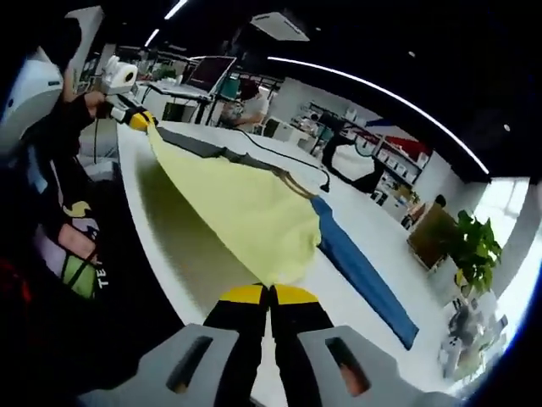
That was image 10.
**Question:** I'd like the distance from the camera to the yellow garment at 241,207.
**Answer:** 0.297 m

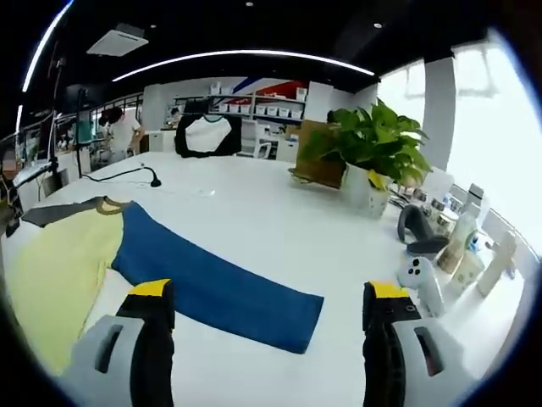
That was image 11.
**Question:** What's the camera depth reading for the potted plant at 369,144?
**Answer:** 0.425 m

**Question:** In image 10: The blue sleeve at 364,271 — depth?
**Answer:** 0.307 m

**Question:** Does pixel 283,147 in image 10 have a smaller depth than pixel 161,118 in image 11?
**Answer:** yes

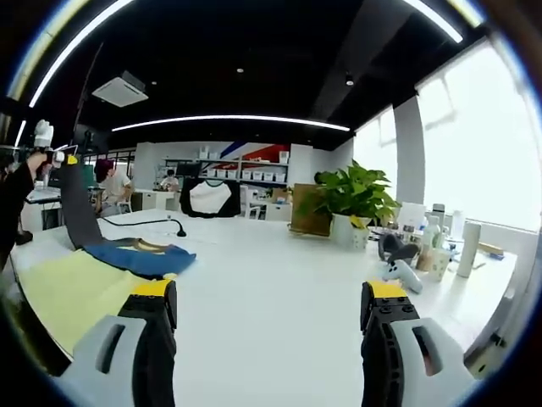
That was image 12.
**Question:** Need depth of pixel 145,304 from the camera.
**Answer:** 0.065 m

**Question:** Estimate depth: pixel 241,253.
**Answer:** 0.531 m

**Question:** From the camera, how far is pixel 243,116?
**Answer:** 3.689 m

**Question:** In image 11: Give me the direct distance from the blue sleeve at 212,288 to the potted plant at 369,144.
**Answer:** 0.498 m

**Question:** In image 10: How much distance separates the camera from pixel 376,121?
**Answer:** 4.320 m

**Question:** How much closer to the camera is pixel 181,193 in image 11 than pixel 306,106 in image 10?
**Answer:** 5.073 m

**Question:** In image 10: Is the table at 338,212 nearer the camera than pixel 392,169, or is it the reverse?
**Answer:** the table at 338,212

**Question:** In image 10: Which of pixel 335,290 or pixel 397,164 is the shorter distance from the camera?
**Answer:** pixel 335,290

